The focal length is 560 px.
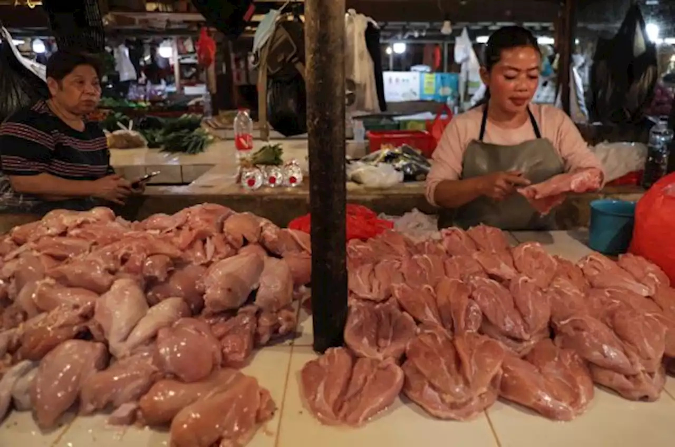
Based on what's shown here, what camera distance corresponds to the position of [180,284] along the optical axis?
2.03m

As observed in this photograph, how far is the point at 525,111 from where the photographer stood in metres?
3.24

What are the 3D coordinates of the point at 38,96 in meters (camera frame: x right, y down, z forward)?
(-2.79, -1.18, 5.18)

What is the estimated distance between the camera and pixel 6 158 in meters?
3.50

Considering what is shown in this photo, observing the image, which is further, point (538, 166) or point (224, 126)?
point (224, 126)

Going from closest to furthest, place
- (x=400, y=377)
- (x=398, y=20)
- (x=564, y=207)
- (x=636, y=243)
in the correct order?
(x=400, y=377) → (x=636, y=243) → (x=564, y=207) → (x=398, y=20)

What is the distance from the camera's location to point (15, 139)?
3455 millimetres

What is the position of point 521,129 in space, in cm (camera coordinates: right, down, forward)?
(107, -55, 325)

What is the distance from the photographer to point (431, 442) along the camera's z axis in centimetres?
151

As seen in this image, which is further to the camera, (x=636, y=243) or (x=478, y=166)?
(x=478, y=166)

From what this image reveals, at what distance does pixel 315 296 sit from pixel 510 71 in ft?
5.70

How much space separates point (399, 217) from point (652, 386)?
8.80 feet

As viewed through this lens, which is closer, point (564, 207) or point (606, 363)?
point (606, 363)

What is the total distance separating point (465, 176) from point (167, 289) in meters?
1.94

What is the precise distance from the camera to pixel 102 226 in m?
2.39

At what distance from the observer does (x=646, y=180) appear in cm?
414

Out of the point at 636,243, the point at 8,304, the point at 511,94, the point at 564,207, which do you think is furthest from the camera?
the point at 564,207

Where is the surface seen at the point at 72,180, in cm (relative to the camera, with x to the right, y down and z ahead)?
(-178, -29, 375)

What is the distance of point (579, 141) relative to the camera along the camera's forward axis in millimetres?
3240

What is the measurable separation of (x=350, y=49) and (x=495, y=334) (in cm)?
474

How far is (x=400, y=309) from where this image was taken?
6.68 feet

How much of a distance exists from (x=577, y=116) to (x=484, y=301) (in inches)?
198

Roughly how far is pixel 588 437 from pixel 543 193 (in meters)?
1.41
